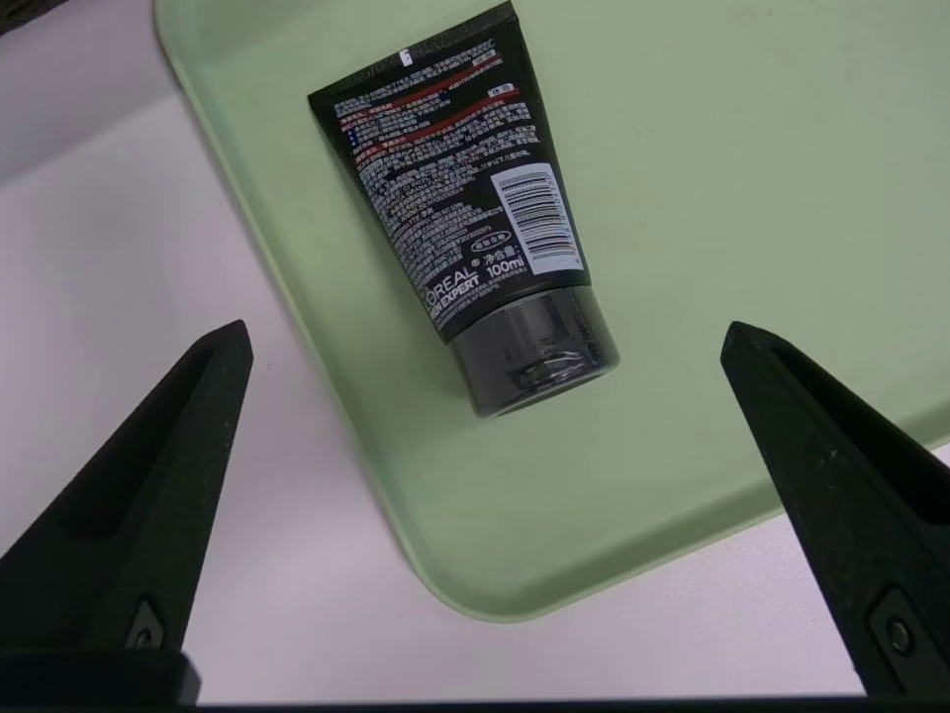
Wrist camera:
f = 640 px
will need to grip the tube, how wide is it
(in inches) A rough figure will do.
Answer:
2
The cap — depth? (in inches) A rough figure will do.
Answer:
7
